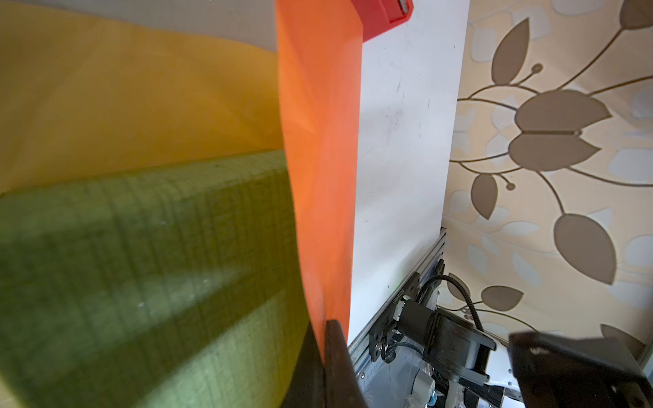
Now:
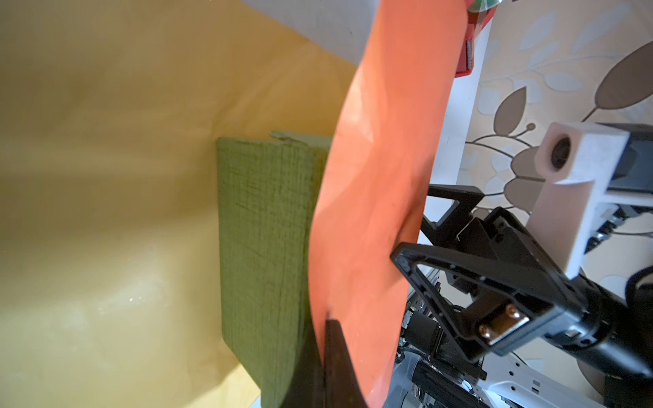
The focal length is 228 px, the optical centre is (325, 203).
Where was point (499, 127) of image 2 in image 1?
[498, 75]
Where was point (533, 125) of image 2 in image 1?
[539, 67]
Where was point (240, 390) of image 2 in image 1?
out of view
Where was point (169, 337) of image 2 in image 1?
out of view
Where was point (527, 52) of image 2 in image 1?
out of view
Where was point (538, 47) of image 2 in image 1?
out of view
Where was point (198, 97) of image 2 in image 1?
out of view
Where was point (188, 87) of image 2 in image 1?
out of view
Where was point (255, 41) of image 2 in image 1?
out of view
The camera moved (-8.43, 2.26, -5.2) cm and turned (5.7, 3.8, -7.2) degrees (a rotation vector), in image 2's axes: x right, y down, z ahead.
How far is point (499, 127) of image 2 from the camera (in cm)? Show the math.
Same point in image 1: (498, 75)
Lens distortion: small, but non-square pixels can throw off triangulation
Estimated depth: about 59.8 cm
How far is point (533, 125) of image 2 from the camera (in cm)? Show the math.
Same point in image 1: (539, 67)
Lens distortion: small, but non-square pixels can throw off triangulation
Estimated depth: about 55.8 cm
